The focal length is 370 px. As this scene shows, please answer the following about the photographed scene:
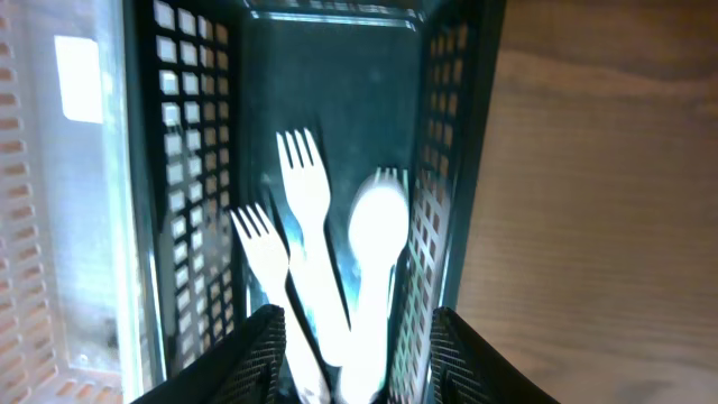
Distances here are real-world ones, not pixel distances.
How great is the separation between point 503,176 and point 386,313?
111 mm

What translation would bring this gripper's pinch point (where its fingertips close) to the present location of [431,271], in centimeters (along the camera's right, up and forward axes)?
(3.6, 0.2, 7.7)

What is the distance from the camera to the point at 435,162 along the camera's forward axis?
17.1cm

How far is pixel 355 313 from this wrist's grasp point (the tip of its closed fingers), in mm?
148

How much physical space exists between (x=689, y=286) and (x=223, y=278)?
11.49 inches

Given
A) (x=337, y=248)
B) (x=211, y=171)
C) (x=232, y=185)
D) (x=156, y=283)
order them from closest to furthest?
(x=156, y=283), (x=211, y=171), (x=232, y=185), (x=337, y=248)

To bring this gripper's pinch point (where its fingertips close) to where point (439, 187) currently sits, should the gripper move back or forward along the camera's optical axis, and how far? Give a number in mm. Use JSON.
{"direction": "forward", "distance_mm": 69}

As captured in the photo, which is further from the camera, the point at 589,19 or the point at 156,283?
the point at 589,19

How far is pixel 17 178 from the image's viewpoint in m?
0.215

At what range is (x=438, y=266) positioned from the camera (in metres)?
0.163

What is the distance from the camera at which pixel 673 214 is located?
219 mm

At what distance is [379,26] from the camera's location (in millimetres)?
195

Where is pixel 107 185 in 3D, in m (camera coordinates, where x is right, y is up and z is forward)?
(-0.157, 0.009, 0.228)

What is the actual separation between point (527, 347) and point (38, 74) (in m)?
0.355

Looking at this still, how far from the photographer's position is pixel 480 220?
226 mm

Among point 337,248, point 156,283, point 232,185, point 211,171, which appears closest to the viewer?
point 156,283

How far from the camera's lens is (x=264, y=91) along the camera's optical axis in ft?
0.676

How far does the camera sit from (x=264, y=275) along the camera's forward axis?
0.234m

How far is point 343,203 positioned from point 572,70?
0.149 m

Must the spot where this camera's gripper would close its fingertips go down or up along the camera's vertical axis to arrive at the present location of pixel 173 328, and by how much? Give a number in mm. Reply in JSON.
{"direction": "down", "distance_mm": 23}

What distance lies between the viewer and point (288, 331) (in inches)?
9.62

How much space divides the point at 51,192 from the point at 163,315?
14.5 cm

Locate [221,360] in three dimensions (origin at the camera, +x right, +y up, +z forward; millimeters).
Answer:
(-26, -31, 69)

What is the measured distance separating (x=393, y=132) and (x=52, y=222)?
0.225m

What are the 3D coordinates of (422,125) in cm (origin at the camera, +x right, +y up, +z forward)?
(3.6, 4.0, 19.4)

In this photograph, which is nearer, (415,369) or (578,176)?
(415,369)

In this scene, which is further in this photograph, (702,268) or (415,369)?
(702,268)
